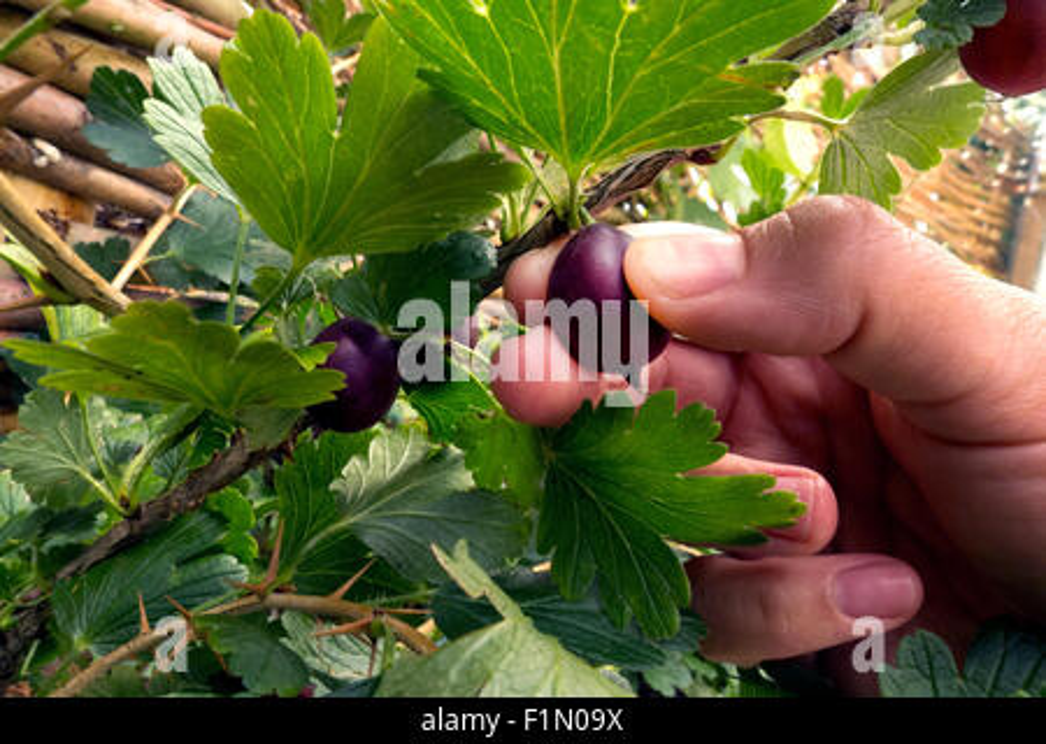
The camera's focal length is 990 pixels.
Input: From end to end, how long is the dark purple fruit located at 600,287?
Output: Approximately 2.1 cm.
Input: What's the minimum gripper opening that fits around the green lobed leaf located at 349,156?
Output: Probably around 4.3 cm.
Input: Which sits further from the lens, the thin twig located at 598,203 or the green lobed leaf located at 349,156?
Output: The thin twig sits farther back.
